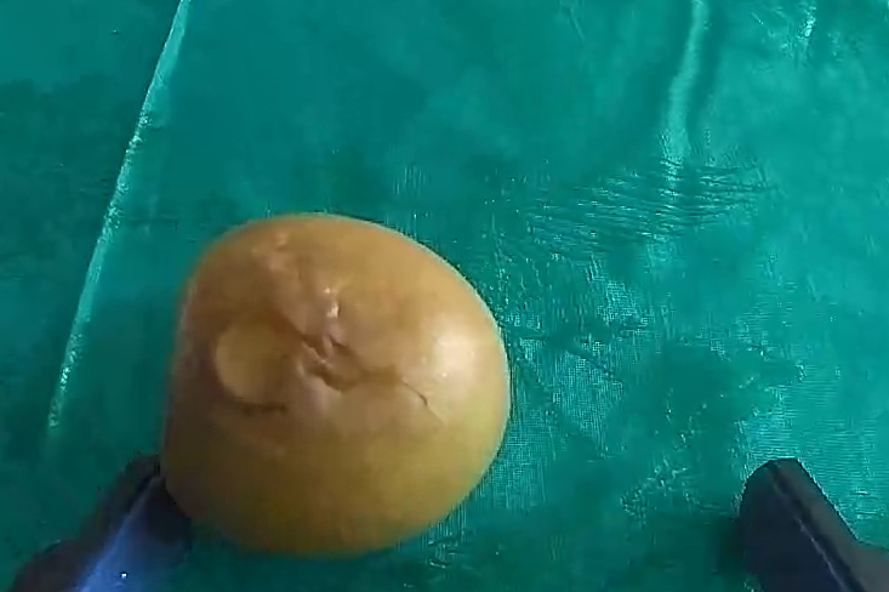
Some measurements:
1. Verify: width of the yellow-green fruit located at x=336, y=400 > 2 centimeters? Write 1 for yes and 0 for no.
1
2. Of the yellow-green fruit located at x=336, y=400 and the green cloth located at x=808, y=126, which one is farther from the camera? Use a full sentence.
Of the green cloth located at x=808, y=126 and the yellow-green fruit located at x=336, y=400, the one with the larger depth is the green cloth.
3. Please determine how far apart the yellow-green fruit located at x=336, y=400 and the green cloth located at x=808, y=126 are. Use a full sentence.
The green cloth located at x=808, y=126 lies at a distance from the yellow-green fruit located at x=336, y=400 of about 13.7 centimeters.
